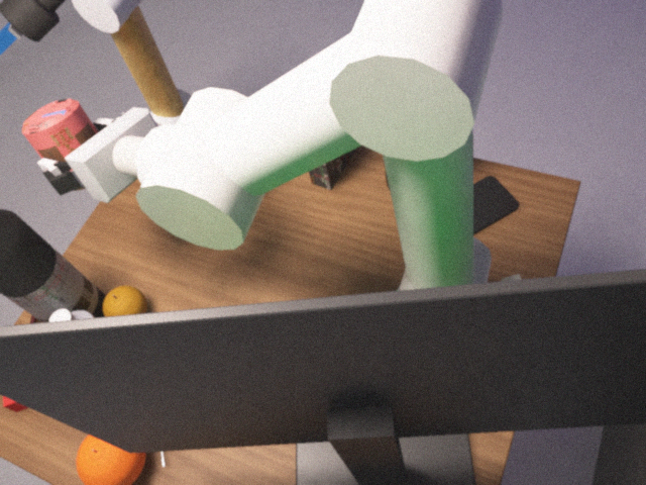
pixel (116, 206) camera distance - 101.7 cm.
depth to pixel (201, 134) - 50.0 cm.
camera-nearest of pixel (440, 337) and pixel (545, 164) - Pixel (440, 337).
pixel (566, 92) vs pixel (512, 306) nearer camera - Pixel (512, 306).
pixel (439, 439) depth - 72.5 cm.
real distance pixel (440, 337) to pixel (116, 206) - 79.5 cm.
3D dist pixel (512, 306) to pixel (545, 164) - 173.5 cm.
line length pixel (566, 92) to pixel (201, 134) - 188.3 cm.
